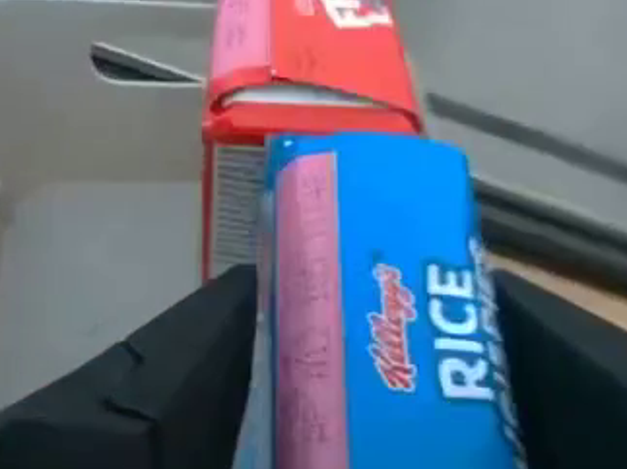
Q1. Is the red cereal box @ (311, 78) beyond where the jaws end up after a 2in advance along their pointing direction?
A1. no

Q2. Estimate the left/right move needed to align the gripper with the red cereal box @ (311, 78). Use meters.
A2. left: 0.012m

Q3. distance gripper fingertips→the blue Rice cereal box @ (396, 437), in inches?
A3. 1.4in

